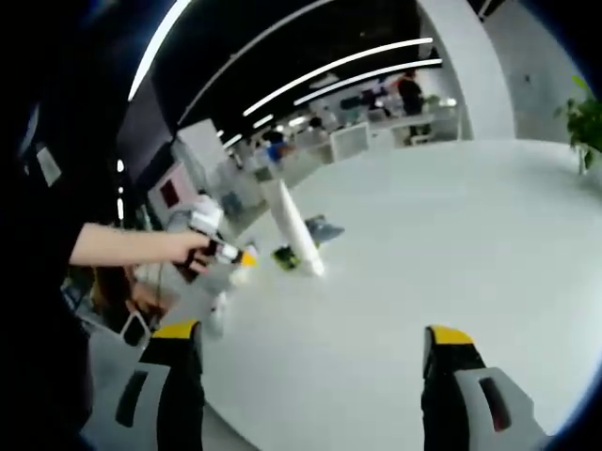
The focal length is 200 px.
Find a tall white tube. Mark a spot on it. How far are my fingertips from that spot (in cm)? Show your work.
Where the fingertips would meet: at (329, 316), depth ≈ 12.8 cm
Tall white tube: at (285, 211), depth ≈ 30.0 cm
Forward = object depth - fingertip depth = 30.0 - 12.8 = 17.2 cm
Right of the fingertips ≈ -5.3 cm
Down from the fingertips ≈ -9.1 cm
Distance = sqrt(forward^2 + right^2 + down^2) = sqrt(17.2^2 + (-5.3)^2 + (-9.1)^2) = 20.2 cm
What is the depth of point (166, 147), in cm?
50.9
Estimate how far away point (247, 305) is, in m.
0.36
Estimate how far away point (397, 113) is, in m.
3.26
